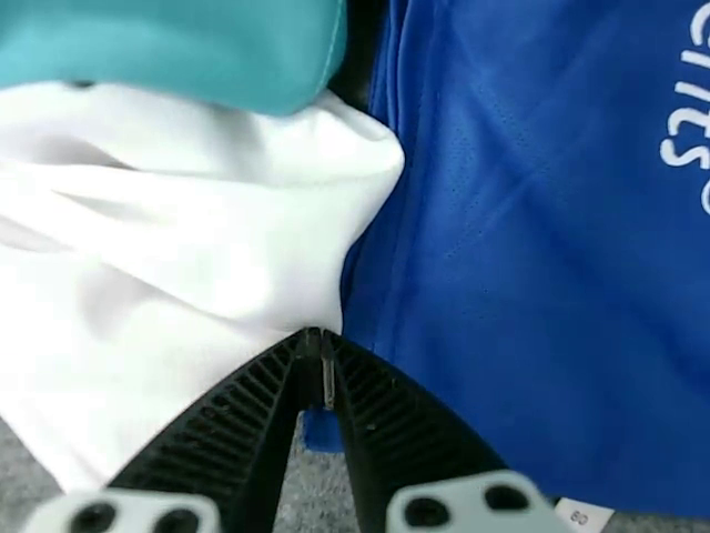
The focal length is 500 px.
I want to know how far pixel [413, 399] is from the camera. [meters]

0.100 meters

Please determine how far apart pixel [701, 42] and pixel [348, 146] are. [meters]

0.095 meters

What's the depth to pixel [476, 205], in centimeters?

14.0 centimeters

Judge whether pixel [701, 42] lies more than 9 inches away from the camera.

no

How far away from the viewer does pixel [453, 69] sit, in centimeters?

13.5 centimeters

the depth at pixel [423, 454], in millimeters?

86 millimeters

